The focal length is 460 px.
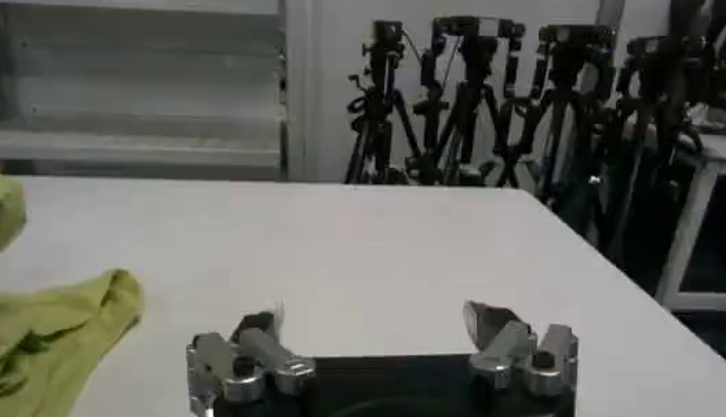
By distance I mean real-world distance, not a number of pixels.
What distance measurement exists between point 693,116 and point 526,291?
1471mm

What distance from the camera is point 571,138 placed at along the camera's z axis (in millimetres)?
1353

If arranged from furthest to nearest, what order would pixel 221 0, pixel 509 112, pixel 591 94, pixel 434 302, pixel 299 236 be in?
pixel 509 112 > pixel 591 94 > pixel 221 0 > pixel 299 236 > pixel 434 302

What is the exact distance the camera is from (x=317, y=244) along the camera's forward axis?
550mm

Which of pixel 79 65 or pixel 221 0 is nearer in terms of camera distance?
pixel 221 0

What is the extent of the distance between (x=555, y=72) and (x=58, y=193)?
4.079 ft

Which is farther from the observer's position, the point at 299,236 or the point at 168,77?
the point at 168,77

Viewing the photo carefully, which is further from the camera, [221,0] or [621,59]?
[621,59]

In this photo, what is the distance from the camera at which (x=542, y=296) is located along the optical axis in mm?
457

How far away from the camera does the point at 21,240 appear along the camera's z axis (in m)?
0.52

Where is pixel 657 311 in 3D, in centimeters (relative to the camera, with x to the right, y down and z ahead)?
(29.1, 10.2, 44.0)

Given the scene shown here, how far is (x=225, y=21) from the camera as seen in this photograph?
1.41 meters

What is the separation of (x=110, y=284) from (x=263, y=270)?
14.4 cm

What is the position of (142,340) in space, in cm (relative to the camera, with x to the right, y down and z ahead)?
(-17.9, 10.7, 36.8)

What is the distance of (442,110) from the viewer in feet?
4.21

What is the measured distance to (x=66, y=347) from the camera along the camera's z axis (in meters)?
0.35

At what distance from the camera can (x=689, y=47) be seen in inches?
45.77

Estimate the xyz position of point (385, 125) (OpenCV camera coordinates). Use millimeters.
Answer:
(56, -209, 1170)

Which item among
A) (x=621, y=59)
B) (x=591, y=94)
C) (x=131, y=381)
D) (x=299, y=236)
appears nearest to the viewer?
(x=131, y=381)

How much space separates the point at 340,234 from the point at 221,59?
3.536 feet

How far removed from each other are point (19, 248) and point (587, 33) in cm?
129.2

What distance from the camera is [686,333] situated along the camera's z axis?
1.336 feet

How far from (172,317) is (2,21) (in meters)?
1.48
